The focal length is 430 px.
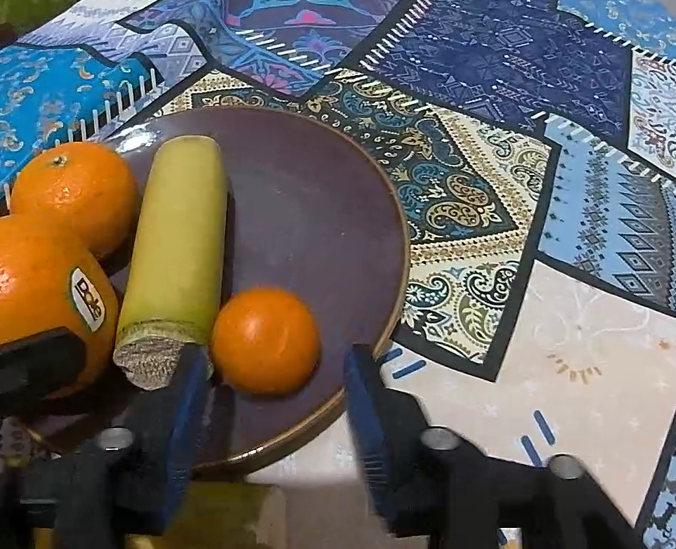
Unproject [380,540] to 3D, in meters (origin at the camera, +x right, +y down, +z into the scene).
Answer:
(0.017, 0.086, 0.122)

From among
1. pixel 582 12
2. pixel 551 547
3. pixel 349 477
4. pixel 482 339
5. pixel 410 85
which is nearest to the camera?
pixel 551 547

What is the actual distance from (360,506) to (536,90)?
29.4 cm

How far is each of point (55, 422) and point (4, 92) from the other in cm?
24.2

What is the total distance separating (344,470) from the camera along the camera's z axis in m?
0.136

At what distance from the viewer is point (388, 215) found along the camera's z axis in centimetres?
17.6

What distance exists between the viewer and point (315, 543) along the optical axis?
0.122 metres

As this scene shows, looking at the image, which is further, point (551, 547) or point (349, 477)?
point (349, 477)

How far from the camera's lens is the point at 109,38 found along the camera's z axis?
268 millimetres

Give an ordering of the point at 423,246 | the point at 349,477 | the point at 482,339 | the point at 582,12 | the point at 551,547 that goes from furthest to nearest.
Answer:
the point at 582,12
the point at 423,246
the point at 482,339
the point at 349,477
the point at 551,547

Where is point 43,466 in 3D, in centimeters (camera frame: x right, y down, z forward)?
(-5.2, 3.6, 6.0)

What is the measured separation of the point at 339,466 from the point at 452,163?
17.5 centimetres

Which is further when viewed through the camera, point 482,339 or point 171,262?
point 482,339

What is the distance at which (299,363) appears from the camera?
132mm

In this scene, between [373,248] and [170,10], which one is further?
[170,10]

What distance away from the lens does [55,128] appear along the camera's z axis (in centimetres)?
20.0

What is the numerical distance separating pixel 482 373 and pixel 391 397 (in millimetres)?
75

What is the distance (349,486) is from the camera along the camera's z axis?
0.133 m

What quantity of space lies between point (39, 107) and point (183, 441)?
263 millimetres

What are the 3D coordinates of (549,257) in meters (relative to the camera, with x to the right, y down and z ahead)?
(0.105, -0.007, 0.197)

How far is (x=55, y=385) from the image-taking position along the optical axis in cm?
9.9

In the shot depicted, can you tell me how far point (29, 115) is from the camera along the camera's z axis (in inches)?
8.61

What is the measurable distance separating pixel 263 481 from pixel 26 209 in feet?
0.466
